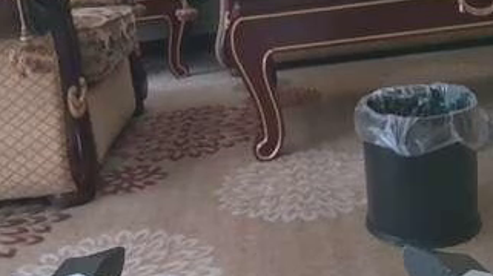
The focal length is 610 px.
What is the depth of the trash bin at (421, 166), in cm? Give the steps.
Actual span ≈ 20.2 cm
Edges: (365, 172), (476, 162)
Apparent span = √((476 − 365)² + (172 − 162)²) = 111 px
Distance from the camera = focal length × actual span ÷ apparent span = 610 × 20.2 ÷ 111 = 111.0 cm
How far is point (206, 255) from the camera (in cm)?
124.3
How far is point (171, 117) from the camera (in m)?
2.314
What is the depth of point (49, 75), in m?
1.474
